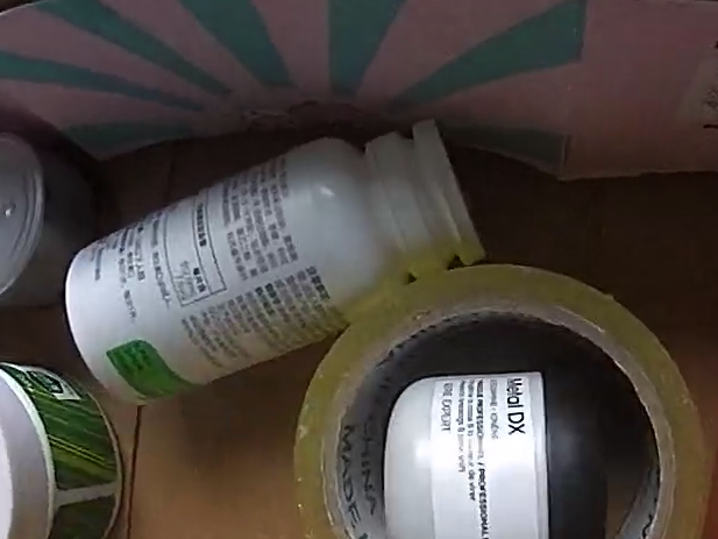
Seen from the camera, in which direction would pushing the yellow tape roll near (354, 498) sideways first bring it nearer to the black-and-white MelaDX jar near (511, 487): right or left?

right

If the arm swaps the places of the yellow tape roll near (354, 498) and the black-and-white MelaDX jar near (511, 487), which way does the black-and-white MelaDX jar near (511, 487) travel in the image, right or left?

left

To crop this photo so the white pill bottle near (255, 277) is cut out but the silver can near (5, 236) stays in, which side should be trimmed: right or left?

right

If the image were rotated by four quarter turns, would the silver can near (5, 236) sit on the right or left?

left

